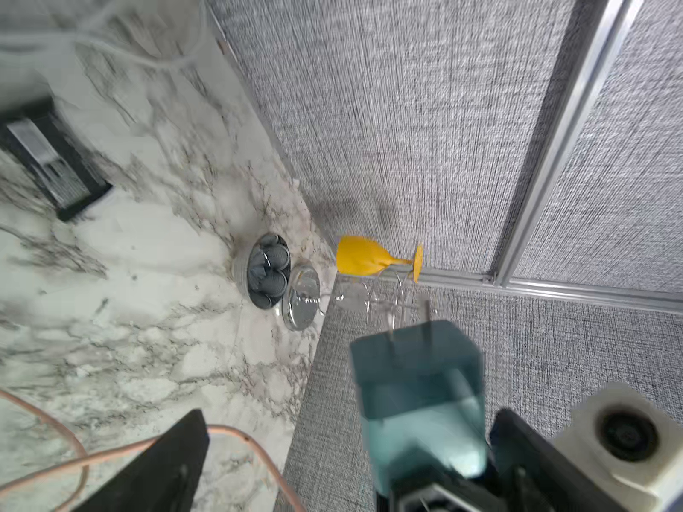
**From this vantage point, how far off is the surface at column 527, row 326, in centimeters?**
Looks like 74.7 centimeters.

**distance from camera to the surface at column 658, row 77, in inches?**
It's about 13.9 inches away.

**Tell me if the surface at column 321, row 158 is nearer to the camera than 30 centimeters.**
no

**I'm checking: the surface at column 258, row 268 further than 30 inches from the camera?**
no

